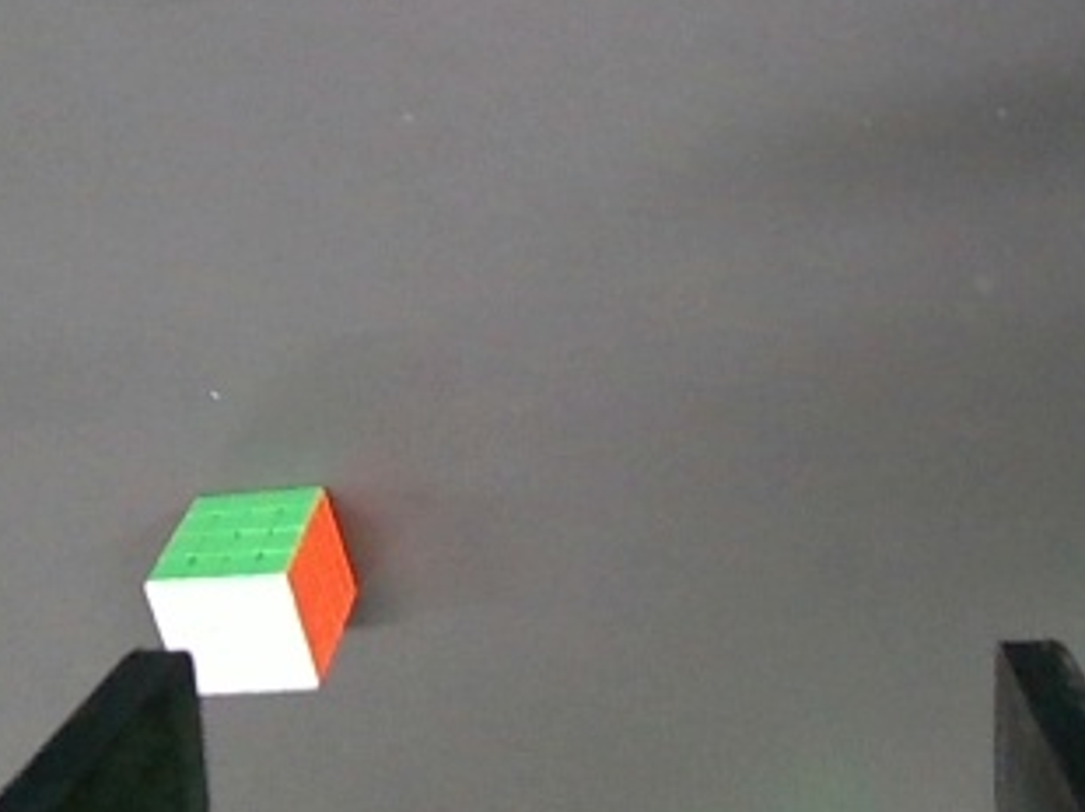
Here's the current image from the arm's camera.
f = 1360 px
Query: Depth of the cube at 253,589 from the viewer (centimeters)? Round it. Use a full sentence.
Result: The distance from the camera to the cube at 253,589 is 55 cm.
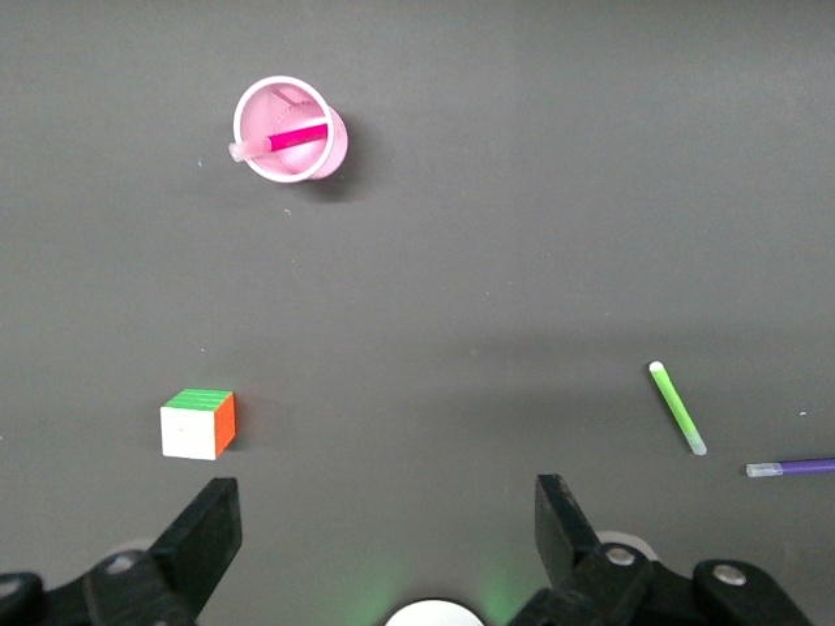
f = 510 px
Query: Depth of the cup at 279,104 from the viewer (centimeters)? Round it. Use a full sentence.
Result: The distance from the camera to the cup at 279,104 is 51 cm.
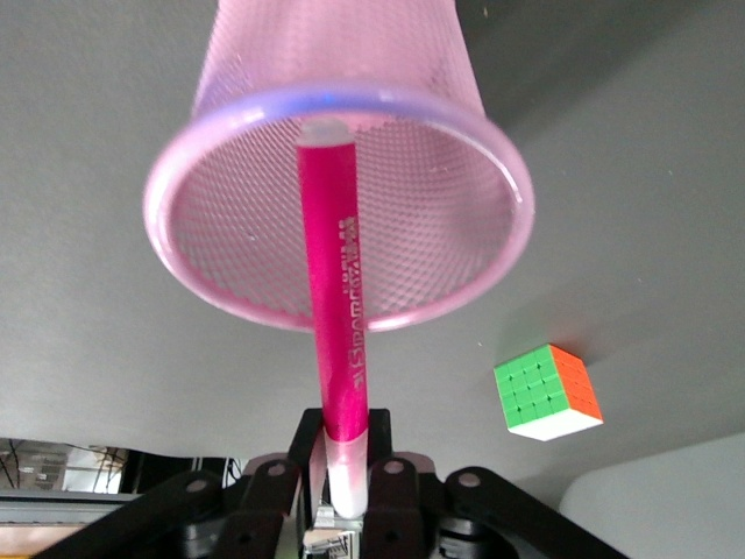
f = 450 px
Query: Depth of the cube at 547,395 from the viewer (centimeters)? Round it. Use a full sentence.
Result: The distance from the camera to the cube at 547,395 is 37 cm.
